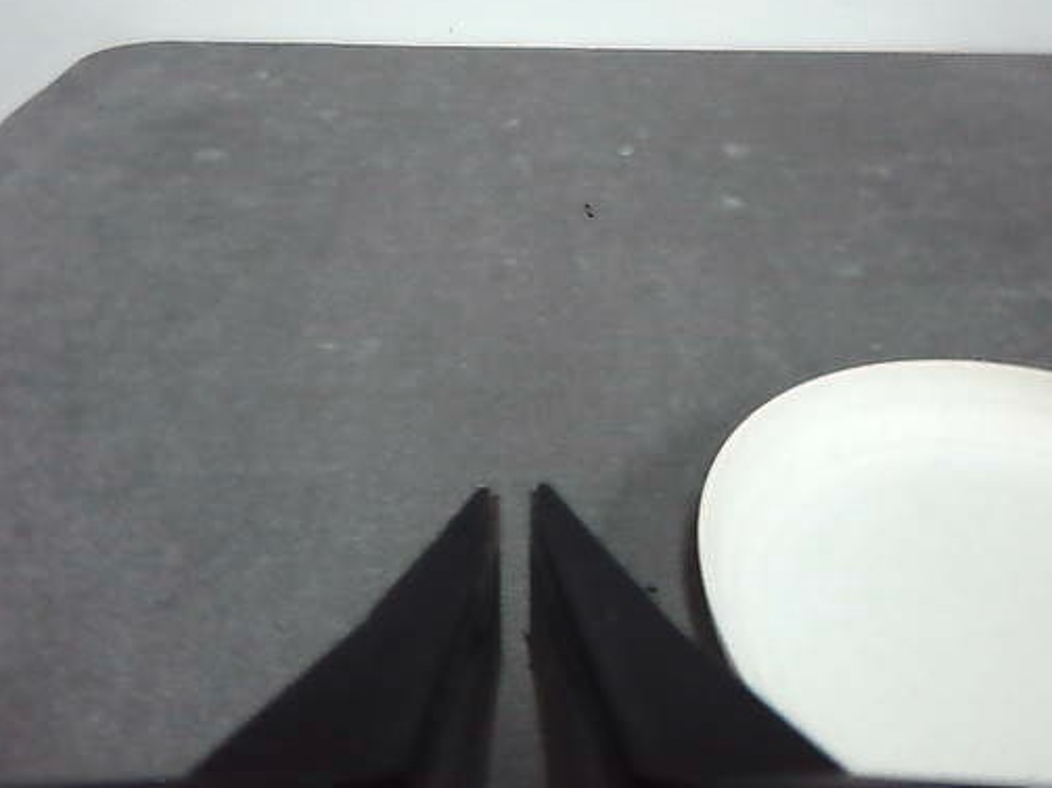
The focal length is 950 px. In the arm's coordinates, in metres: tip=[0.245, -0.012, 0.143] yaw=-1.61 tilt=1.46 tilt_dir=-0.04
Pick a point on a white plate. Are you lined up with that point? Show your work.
White plate: pixel (940, 580)
Where the gripper would land if lowered straight down: below the image
Gap right in the image ≈ 0.127 m
Gap up in the image ≈ 0.117 m
Image right, in the arm's axes = (cos(yaw), sin(yaw)) = (cos(-1.61), sin(-1.61)) = (-0.039, -0.999)
Image up, in the arm's axes = (-sin(yaw), cos(yaw)) = (0.999, -0.039)
Move = gap right · image right + gap up · image up = 0.127 · (-0.039, -0.999) + 0.117 · (0.999, -0.039) = (0.112, -0.131) m
Target = tip + move = (0.245, -0.012) + (0.112, -0.131) = (0.357, -0.143) m
Length of the move = √(0.112² + (-0.131)²) = 0.172 m
Lined up (within 0.02 m)? 0.172 ≥ 0.02, so no
